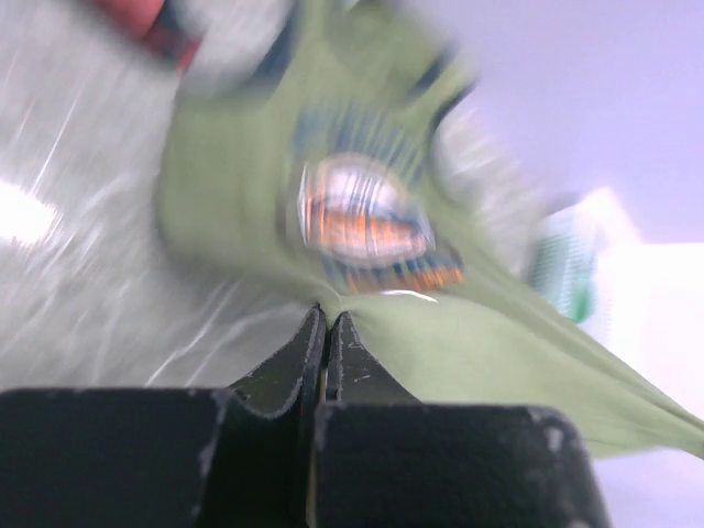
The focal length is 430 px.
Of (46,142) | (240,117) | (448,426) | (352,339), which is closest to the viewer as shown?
(448,426)

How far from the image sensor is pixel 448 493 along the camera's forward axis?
2.9 centimetres

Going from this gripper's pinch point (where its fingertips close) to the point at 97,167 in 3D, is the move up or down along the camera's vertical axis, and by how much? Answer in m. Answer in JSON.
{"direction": "up", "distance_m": 0.100}

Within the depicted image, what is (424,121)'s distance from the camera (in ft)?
2.009

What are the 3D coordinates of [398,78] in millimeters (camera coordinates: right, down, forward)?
(66, -255, 580)

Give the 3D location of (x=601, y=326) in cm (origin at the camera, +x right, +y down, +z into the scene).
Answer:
(51.2, 12.1, 87.2)

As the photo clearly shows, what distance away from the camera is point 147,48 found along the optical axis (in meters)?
0.370

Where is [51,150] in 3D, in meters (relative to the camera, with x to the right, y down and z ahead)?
(-0.233, -0.091, 0.332)

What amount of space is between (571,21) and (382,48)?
0.226 meters

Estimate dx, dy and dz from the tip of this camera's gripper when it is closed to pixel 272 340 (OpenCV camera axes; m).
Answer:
(-0.077, 0.061, 0.309)

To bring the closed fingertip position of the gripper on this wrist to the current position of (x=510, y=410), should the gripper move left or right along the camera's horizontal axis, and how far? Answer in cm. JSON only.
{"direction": "right", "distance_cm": 1.8}

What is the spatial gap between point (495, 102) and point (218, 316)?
512 mm

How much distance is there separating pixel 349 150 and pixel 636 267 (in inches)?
28.59

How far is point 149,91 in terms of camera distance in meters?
0.381

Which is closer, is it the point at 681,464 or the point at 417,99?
the point at 417,99

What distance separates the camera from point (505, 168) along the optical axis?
0.781 metres

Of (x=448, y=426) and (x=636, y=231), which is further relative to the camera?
(x=636, y=231)

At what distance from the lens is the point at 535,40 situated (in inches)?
20.94

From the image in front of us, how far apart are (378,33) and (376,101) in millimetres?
89

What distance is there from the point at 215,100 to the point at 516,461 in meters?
0.446

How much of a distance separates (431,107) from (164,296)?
45.0cm

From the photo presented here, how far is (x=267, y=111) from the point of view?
0.451m

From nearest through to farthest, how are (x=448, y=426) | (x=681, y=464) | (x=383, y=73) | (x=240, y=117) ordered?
1. (x=448, y=426)
2. (x=240, y=117)
3. (x=383, y=73)
4. (x=681, y=464)

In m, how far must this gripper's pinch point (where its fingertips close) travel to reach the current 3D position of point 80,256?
0.289

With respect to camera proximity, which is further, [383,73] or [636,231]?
[636,231]

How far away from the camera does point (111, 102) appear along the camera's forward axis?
14.19 inches

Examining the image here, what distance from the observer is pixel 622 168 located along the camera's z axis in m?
0.699
